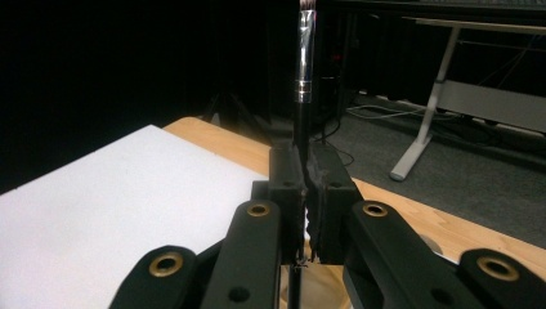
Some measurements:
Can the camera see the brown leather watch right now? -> no
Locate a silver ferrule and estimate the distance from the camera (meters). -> column 304, row 71, 0.09 metres
